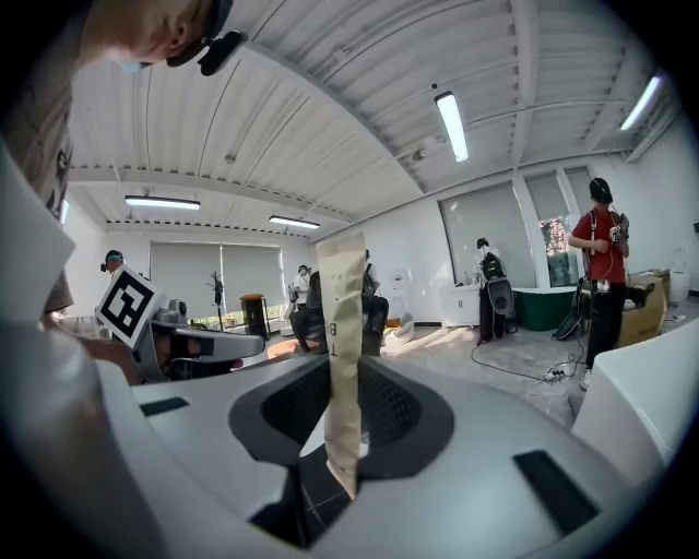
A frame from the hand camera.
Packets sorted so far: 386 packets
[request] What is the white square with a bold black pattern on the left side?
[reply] It is a printed marker tag, the kind that cameras use for tracking.
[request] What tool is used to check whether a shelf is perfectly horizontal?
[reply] A spirit level
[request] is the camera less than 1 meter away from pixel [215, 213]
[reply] no
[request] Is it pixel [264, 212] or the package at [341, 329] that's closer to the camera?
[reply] package at [341, 329]
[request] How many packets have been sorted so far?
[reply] 386 packets have been sorted so far.
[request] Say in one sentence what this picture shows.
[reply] A wide fisheye view from a gripper holding a long beige packet upright, in a bright white room with several people in the background.
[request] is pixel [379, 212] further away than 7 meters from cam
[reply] no
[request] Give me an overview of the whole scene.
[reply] A grey gripper with dark pads holds a long tan packet in the foreground. Behind it is a white room with a ribbed ceiling, tube lights and window blinds, where several people are standing or sitting, some wearing gear on their heads. Cables lie on the floor, and cardboard boxes are on the right.
